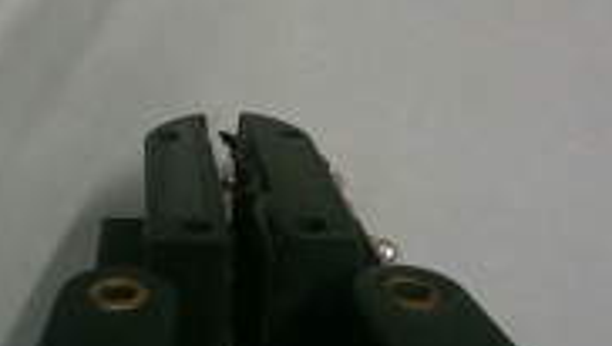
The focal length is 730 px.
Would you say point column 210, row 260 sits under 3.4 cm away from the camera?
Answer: No.
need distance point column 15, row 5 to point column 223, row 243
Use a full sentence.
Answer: As the crow flies, point column 15, row 5 to point column 223, row 243 is 7.2 cm.
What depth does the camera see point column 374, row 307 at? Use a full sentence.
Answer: The distance from the camera to point column 374, row 307 is 7.3 cm.
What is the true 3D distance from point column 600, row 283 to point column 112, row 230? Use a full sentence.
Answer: The direct distance between point column 600, row 283 and point column 112, row 230 works out to 7.8 cm.
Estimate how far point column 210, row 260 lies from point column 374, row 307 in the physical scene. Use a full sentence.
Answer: The distance separating point column 374, row 307 and point column 210, row 260 is roughly 1.7 cm.
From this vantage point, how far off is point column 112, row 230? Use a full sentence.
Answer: The estimated depth of point column 112, row 230 from the camera is 8.5 cm.
